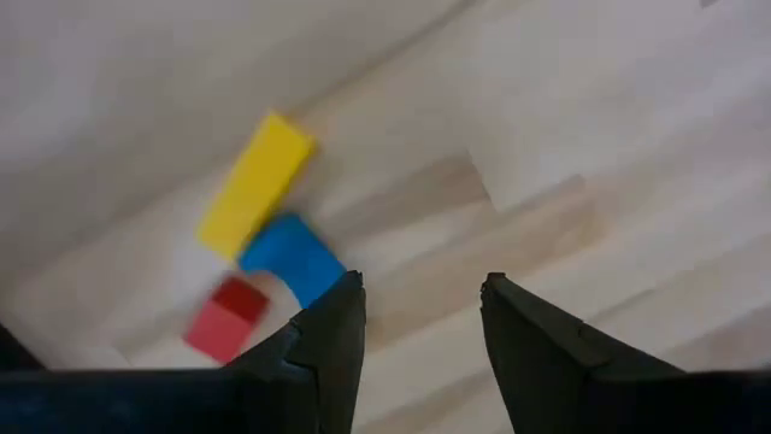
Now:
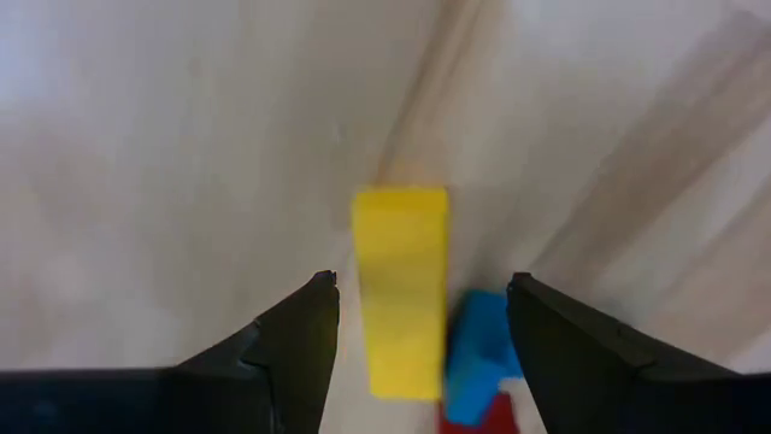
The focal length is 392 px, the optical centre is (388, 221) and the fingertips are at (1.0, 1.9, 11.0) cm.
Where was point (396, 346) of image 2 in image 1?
[228, 214]
